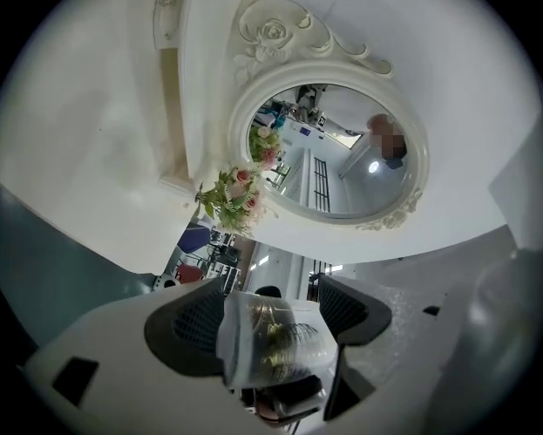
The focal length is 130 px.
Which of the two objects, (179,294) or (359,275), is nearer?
(179,294)

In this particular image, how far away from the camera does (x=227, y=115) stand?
10.45 inches

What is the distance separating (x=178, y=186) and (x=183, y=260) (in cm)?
380.9

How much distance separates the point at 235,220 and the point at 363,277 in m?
5.041

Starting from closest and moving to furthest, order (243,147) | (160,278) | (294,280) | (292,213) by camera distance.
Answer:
(243,147)
(292,213)
(160,278)
(294,280)

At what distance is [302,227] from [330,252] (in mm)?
457

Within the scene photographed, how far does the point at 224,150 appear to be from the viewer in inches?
13.90

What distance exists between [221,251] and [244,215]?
3147mm

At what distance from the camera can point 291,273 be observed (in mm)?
2832

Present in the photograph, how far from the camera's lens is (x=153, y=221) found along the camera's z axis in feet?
1.080

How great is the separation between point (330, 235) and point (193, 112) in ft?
2.335

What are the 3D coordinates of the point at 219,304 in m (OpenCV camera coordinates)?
(-0.034, 0.057, 0.074)

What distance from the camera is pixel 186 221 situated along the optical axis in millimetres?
545

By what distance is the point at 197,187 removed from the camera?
1.082 feet

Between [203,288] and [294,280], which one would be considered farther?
[294,280]

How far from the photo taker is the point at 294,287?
8.780ft

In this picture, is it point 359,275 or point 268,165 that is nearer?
point 268,165

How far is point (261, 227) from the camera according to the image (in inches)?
30.72

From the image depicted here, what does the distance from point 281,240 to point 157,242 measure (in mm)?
716

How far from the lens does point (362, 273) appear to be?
12.421 feet

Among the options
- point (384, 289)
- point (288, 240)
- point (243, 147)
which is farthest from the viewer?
point (288, 240)

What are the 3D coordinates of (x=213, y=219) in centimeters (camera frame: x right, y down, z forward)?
(-17.7, 0.6, 38.6)

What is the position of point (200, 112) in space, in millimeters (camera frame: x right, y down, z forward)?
(-156, -228, 219)
